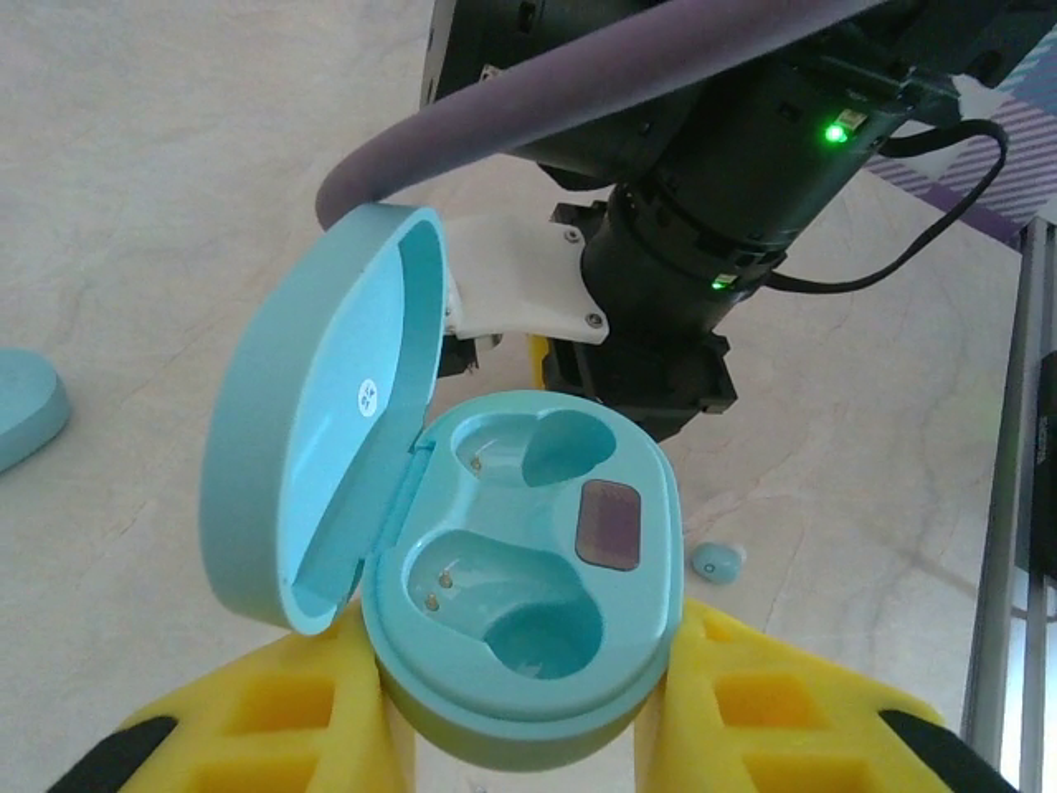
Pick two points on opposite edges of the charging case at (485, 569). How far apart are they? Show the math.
Real size ≈ 5.6 cm
Edge pixels: (249, 325), (630, 720)
Apparent size = sqrt((630 - 249)^2 + (720 - 325)^2) = 549 px
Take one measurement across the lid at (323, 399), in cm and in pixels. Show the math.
Real size ≈ 5.1 cm
Edge pixels: (251, 617), (389, 205)
Apparent size = sqrt((389 - 251)^2 + (617 - 205)^2) = 434 px
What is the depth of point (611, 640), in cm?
7.2
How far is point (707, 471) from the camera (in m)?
0.334
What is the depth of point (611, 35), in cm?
6.4
